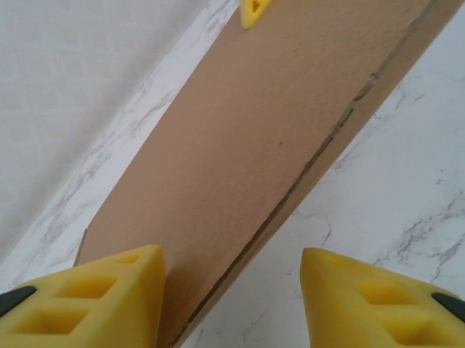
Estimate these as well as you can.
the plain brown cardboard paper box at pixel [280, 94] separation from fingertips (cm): 5.9
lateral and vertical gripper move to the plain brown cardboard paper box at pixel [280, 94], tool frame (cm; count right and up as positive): (1.5, 4.8)
